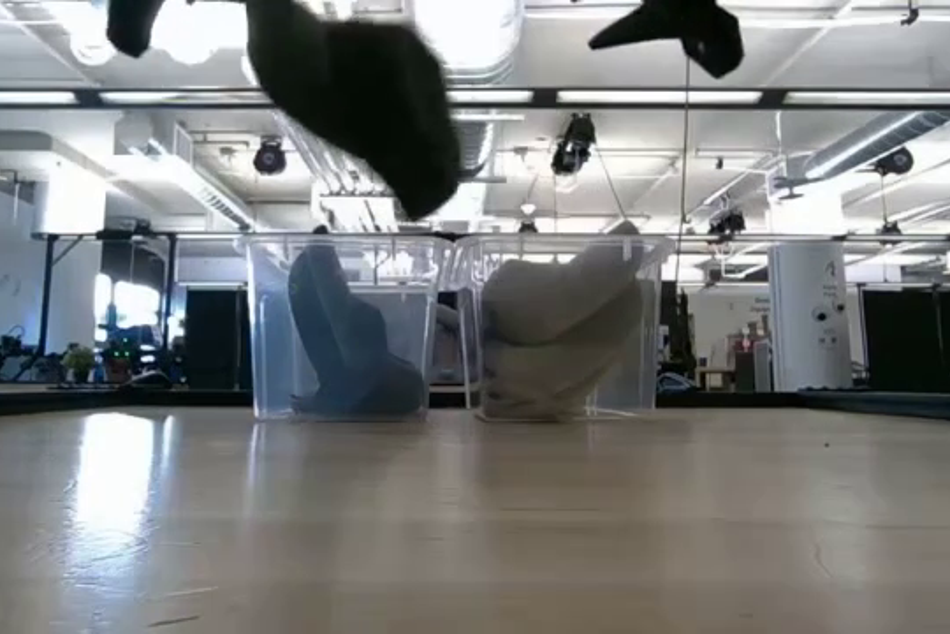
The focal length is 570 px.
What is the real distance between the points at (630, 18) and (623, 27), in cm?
1.2
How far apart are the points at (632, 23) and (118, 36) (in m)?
0.384
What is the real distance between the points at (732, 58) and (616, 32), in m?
0.093
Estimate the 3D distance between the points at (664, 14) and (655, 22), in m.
0.009
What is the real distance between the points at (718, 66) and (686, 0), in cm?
5.4
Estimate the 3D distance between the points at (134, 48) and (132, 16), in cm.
2.4
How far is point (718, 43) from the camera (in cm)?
42.8
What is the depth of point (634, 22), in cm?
42.9
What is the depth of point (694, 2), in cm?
42.0
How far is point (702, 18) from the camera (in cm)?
43.4
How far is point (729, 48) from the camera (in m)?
0.432
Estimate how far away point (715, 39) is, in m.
0.426
